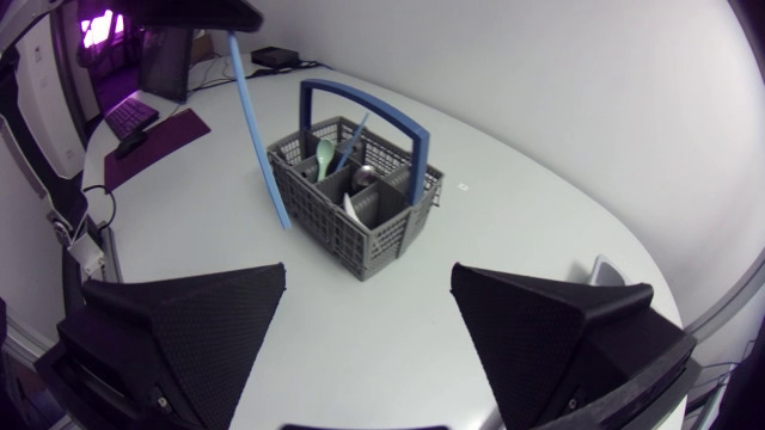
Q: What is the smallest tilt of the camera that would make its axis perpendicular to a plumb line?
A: Around 48 degrees
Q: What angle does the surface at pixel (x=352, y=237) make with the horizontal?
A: Around 88 degrees
